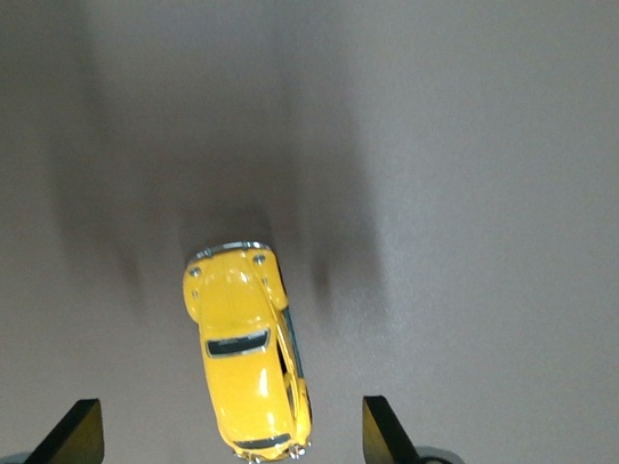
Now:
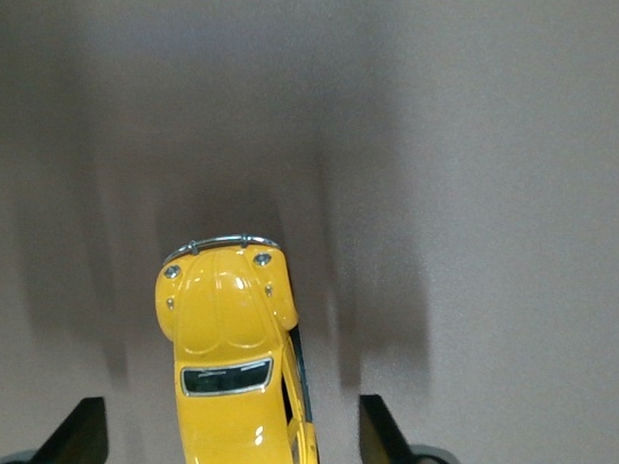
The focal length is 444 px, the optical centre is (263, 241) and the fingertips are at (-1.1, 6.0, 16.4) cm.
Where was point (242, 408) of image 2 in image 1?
[250, 365]
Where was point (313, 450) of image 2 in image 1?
[304, 396]
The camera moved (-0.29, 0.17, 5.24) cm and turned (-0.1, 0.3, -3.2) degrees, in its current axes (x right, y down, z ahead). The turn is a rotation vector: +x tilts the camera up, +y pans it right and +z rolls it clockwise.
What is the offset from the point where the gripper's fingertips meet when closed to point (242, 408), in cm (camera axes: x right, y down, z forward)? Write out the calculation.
In image 1: (250, 365)
Lens distortion: small
With the camera's turn undone = (250, 365) rotated by (0.1, -0.3, 3.2) degrees = (241, 363)
Parallax in y = 363 - 408 = -45 px
Pixels from centre = 363 - 241 = 122 px
Depth = (focal length · move down - pixels from centre · move ahead) / parallax = (444 · 0.17 - 122 · 5.24) / (-45) = (75.48 - 639.28) / (-45) = -563.8 / (-45) = 12.5 cm
Right of the camera = (x - centre x) · depth / focal length = (242 - 263) · 12.5 / 444 = -0.6 cm
Down from the camera = (y - centre y) · depth / focal length = (408 - 241) · 12.5 / 444 = 4.7 cm
Offset = (right, down, depth) - fingertips = (-0.6, 4.7, 12.5) - (-1.1, 6.0, 16.4) = (0.5, -1.3, -3.9) cm
Between the fingers? maybe
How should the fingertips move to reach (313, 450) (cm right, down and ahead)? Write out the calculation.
In image 1: (304, 396)
Lens distortion: small
With the camera's turn undone = (304, 396) rotated by (0.1, -0.3, 3.2) degrees = (293, 397)
Parallax in y = 397 - 450 = -53 px
Pixels from centre = 397 - 241 = 156 px
Depth = (focal length · move down - pixels from centre · move ahead) / parallax = (444 · 0.17 - 156 · 5.24) / (-53) = (75.48 - 817.44) / (-53) = -741.96 / (-53) = 14.0 cm
Right of the camera = (x - centre x) · depth / focal length = (313 - 263) · 14.0 / 444 = 1.6 cm
Down from the camera = (y - centre y) · depth / focal length = (450 - 241) · 14.0 / 444 = 6.6 cm
Offset = (right, down, depth) - fingertips = (1.6, 6.6, 14.0) - (-1.1, 6.0, 16.4) = (2.7, 0.6, -2.4) cm
Between the fingers? maybe
